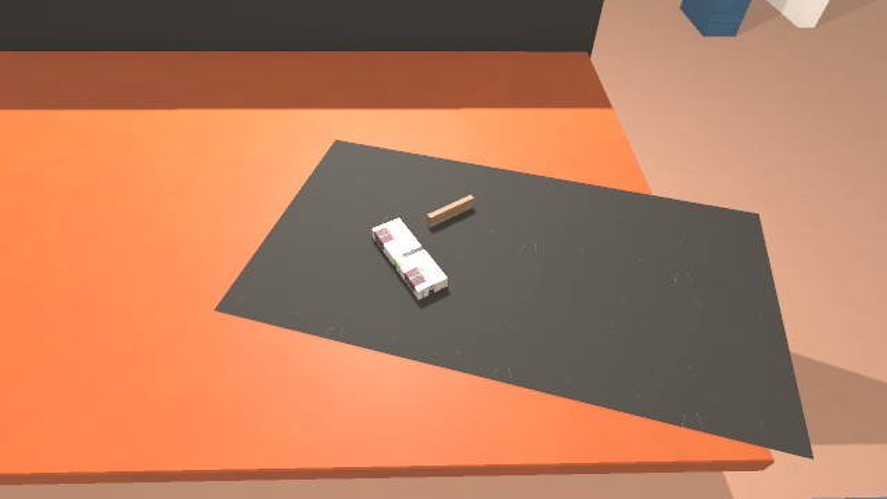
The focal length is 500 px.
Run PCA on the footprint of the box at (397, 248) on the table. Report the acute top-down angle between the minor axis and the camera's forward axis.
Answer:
58 deg
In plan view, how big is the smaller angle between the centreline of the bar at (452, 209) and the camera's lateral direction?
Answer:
35 deg
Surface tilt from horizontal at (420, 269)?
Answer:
0 deg
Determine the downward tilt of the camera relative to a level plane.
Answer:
47 deg
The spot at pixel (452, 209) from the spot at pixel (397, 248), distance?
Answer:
11.2 centimeters
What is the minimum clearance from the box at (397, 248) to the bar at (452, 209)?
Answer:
3.7 centimeters
